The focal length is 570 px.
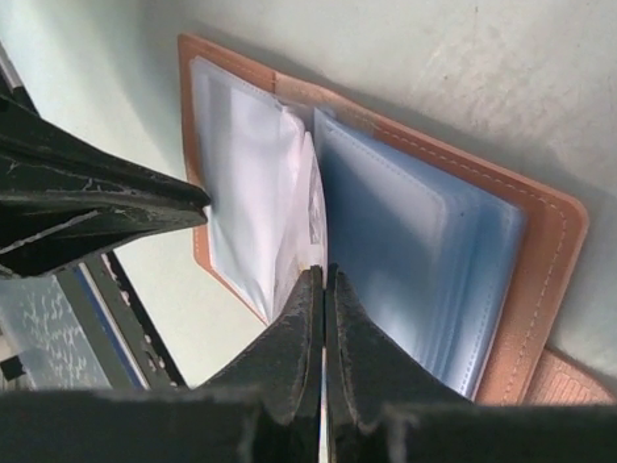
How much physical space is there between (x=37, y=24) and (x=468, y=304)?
12.21 inches

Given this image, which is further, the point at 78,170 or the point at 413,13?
the point at 78,170

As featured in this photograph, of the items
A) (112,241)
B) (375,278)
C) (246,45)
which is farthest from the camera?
(112,241)

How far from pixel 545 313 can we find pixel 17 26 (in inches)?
14.35

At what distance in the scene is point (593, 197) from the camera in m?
0.115

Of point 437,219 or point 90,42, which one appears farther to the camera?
point 90,42

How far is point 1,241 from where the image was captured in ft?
0.698

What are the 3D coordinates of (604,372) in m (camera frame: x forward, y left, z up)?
(0.126, -0.067, -0.032)

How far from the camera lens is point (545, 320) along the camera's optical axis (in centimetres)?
13.1

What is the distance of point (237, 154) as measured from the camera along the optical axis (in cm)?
19.6

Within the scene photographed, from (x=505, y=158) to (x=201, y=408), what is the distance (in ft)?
0.363

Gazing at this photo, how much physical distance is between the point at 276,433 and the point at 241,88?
0.158m

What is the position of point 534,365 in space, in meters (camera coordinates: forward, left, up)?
(0.137, -0.055, -0.033)

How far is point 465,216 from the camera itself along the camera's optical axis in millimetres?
132

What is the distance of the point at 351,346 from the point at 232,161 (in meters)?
0.119

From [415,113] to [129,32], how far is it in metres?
0.159

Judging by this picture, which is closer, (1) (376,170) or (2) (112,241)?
(1) (376,170)

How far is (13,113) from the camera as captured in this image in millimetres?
194

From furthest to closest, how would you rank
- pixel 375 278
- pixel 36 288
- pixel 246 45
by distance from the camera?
1. pixel 36 288
2. pixel 246 45
3. pixel 375 278

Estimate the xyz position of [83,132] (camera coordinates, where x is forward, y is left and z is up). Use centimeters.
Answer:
(33.1, 12.9, 5.8)

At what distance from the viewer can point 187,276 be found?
28.5 cm

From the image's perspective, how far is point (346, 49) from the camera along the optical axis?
6.09 inches

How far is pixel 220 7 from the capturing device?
19.2 cm
